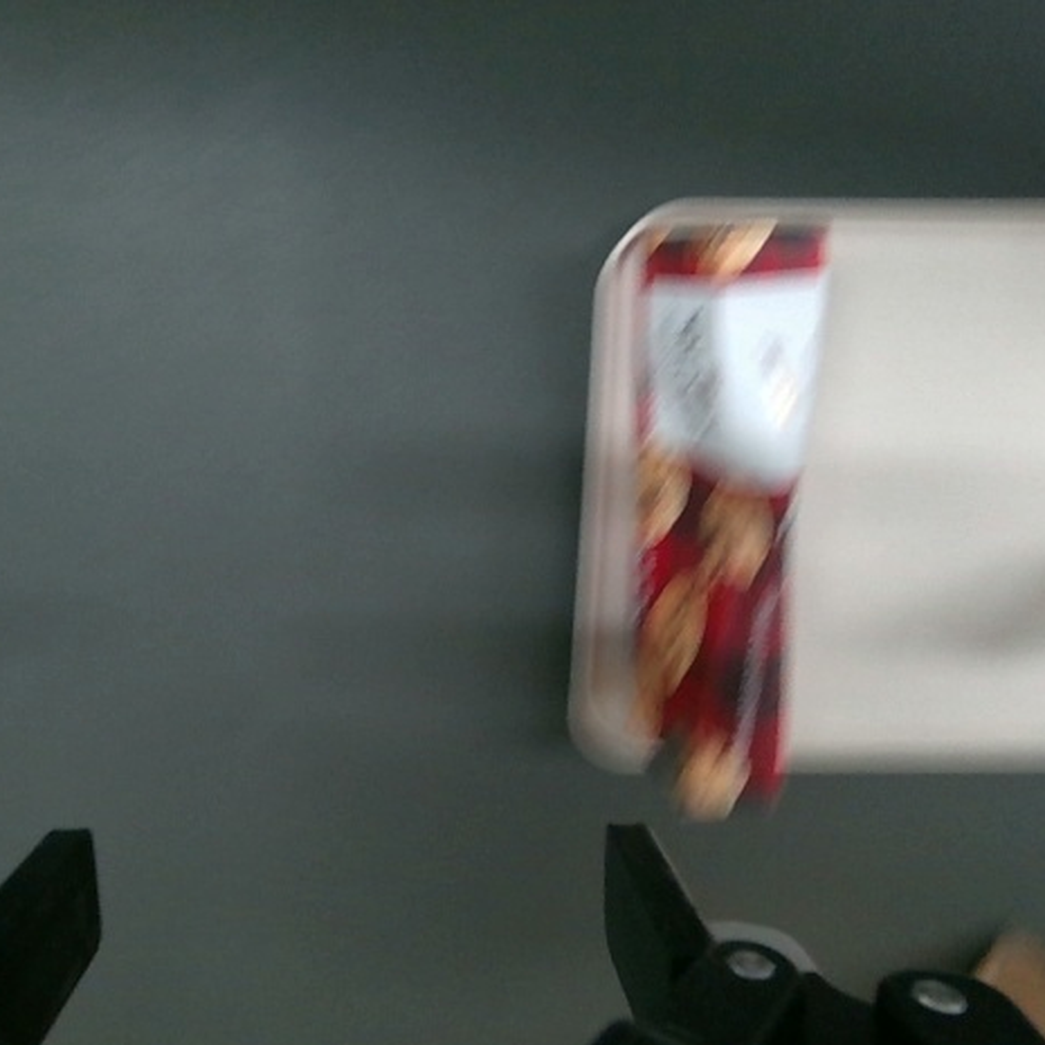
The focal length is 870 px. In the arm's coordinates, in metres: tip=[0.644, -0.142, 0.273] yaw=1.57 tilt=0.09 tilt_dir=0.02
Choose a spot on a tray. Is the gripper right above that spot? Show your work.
Tray: at (942, 652)
Where the gripper would land: (378, 519)
Offset right in the image ≈ 0.286 m
Offset up in the image ≈ -0.073 m
Image right, in the arm's axes = (cos(yaw), sin(yaw)) = (cos(1.57), sin(1.57)) = (0.001, 1.000)
Image up, in the arm's axes = (-sin(yaw), cos(yaw)) = (-1.000, 0.001)
Move = offset right × image right + offset up × image up = 0.286 × (0.001, 1.000) + (-0.073) × (-1.000, 0.001) = (0.073, 0.286) m
Goal = tip + move = (0.644, -0.142) + (0.073, 0.286) = (0.717, 0.144) m
Length of the move = √(0.073² + 0.286²) = 0.295 m
Lined up (within 0.02 m)? 0.295 ≥ 0.02, so no
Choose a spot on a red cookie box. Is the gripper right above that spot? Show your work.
Red cookie box: at (718, 506)
Where the gripper would land: (378, 519)
Offset right in the image ≈ 0.137 m
Offset up in the image ≈ 0.020 m
Image right, in the arm's axes = (cos(yaw), sin(yaw)) = (cos(1.57), sin(1.57)) = (0.001, 1.000)
Image up, in the arm's axes = (-sin(yaw), cos(yaw)) = (-1.000, 0.001)
Move = offset right × image right + offset up × image up = 0.137 × (0.001, 1.000) + 0.020 × (-1.000, 0.001) = (-0.020, 0.137) m
Goal = tip + move = (0.644, -0.142) + (-0.020, 0.137) = (0.624, -0.005) m
Length of the move = √((-0.020)² + 0.137²) = 0.138 m
Lined up (within 0.02 m)? 0.138 ≥ 0.02, so no
